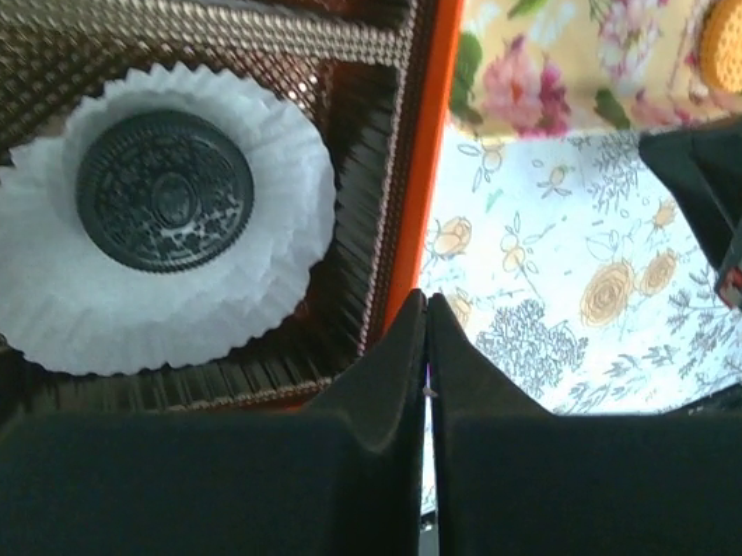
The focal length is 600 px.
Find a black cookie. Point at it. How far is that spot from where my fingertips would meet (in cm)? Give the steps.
Where the fingertips would meet: at (429, 302), depth ≈ 14.9 cm
Black cookie: at (164, 192), depth ≈ 16.1 cm
Ahead = object depth - fingertip depth = 16.1 - 14.9 = 1.2 cm
Right of the fingertips ≈ -7.2 cm
Down from the fingertips ≈ -2.8 cm
Total distance = √(ahead² + right² + down²) = √(1.2² + (-7.2)² + (-2.8)²) = 7.8 cm
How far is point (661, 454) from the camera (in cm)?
3.2
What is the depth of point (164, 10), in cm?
12.4
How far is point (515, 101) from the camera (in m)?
0.235
